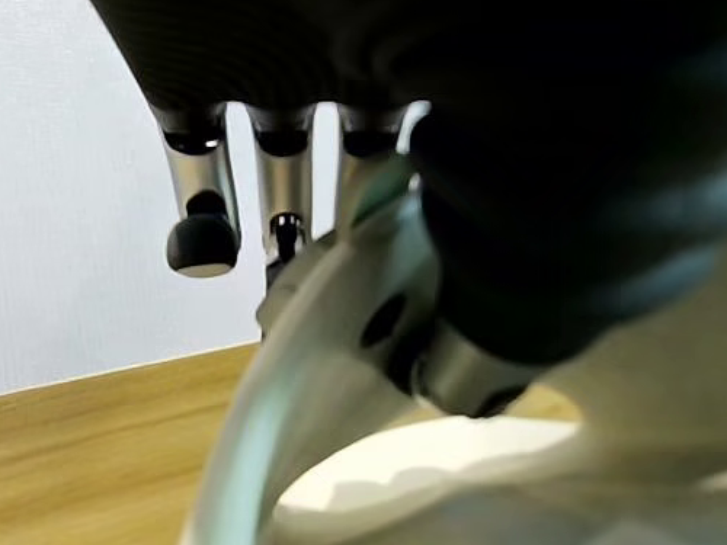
which farther point (236, 534) vs point (512, 452) ... point (512, 452)
nearer of point (220, 337) and point (397, 336) ... point (397, 336)
point (368, 452) depth (from camera) ... 11 centimetres
true distance point (397, 336) to point (512, 452) ... 6 centimetres
lens-to-point (370, 455) distance ... 11 centimetres
